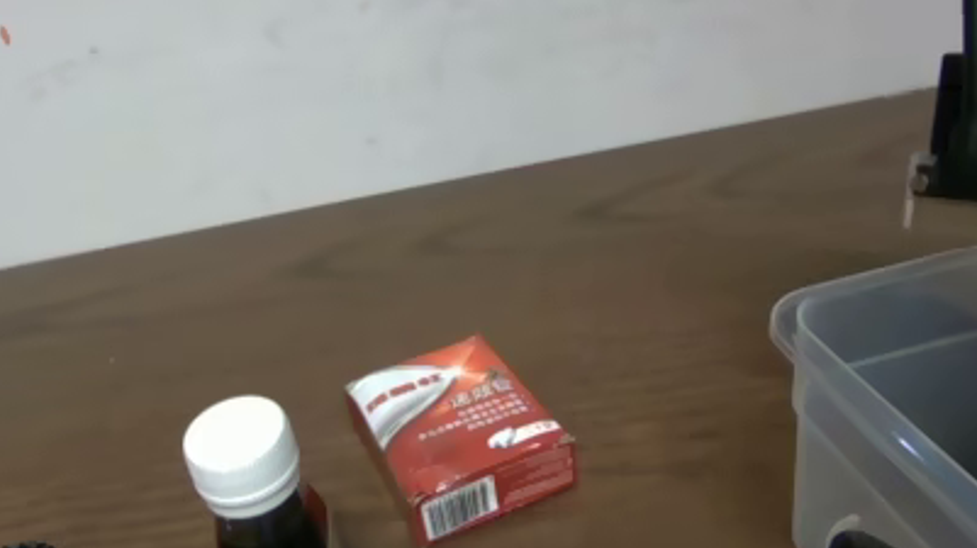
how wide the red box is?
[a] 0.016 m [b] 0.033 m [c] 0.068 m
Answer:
[c] 0.068 m
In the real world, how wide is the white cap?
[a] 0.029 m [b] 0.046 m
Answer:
[a] 0.029 m
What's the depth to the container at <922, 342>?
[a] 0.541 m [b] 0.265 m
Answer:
[b] 0.265 m
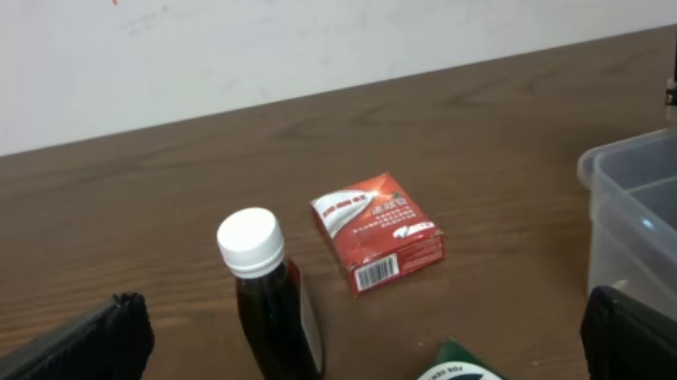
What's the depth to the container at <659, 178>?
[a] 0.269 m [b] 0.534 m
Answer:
[a] 0.269 m
